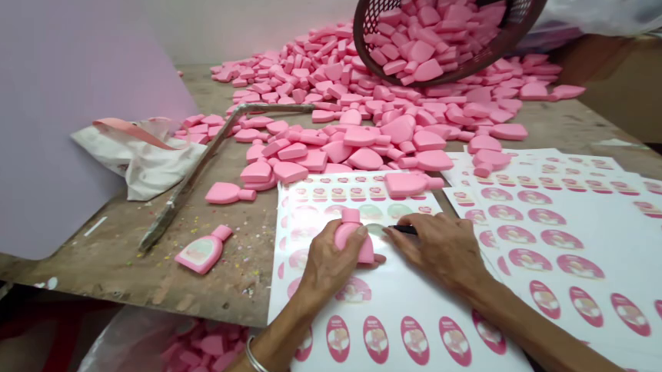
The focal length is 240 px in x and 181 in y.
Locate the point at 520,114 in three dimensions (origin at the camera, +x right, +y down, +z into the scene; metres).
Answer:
(0.470, -0.242, 0.655)

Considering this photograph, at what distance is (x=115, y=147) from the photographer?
37.1 centimetres

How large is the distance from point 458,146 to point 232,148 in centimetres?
53.0

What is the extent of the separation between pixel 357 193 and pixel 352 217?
0.330ft

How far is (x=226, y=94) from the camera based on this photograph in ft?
2.64

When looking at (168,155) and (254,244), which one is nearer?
(254,244)

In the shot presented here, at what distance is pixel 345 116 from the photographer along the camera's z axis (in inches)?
23.98

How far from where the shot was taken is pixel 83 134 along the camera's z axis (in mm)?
341

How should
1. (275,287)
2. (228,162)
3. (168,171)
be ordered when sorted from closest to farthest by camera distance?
1. (275,287)
2. (168,171)
3. (228,162)

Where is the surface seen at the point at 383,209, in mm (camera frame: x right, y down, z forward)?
(82, 48, 415)

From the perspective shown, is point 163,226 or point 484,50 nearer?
point 163,226

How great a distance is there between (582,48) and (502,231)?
0.73m

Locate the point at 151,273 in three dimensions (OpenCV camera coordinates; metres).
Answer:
(-0.275, 0.178, 0.347)

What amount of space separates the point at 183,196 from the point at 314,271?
0.32 metres

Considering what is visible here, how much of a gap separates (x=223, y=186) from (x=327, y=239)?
0.858 ft

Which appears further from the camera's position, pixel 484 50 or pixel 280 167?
pixel 484 50

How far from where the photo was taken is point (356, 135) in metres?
0.48

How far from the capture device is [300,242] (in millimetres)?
364

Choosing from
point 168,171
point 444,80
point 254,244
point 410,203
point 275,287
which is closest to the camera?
point 275,287

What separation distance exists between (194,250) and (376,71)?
0.68m

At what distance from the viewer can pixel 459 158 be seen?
0.54 metres

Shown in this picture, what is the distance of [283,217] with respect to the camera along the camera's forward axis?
39.6 centimetres

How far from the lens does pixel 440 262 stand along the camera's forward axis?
30.6 centimetres
